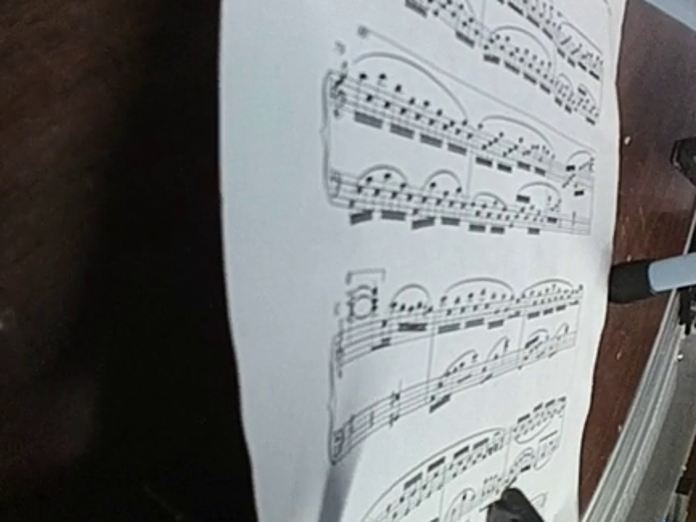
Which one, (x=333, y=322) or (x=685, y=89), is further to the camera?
(x=685, y=89)

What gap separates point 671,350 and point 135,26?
46.8 centimetres

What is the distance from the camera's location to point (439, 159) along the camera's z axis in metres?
0.122

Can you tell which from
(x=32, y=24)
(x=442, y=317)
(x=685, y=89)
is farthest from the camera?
(x=685, y=89)

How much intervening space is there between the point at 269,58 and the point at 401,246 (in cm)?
5.0

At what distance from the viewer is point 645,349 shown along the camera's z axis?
331 millimetres

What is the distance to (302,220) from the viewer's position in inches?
3.63

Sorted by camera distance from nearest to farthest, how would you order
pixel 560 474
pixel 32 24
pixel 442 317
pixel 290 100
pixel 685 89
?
1. pixel 32 24
2. pixel 290 100
3. pixel 442 317
4. pixel 560 474
5. pixel 685 89

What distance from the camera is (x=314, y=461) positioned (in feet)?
0.331

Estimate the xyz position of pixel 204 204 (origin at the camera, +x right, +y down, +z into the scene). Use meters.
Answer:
(-0.022, -0.009, 0.082)

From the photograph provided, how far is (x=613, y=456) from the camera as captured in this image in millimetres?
303

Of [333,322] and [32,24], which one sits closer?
[32,24]

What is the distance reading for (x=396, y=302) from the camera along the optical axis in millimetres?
116

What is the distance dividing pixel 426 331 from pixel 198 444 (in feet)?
0.203

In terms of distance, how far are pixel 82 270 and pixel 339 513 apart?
7.5 cm

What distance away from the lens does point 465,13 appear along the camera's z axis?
122mm

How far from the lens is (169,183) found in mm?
77

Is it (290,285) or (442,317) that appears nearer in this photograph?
(290,285)

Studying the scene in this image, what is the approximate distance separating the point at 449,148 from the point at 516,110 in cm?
3.8

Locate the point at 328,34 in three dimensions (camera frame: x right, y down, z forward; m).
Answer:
(-0.004, -0.040, 0.090)

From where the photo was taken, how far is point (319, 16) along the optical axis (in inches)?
3.46

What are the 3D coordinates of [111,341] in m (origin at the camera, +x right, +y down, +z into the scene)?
(-0.034, 0.012, 0.073)

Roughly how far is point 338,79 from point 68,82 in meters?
0.048
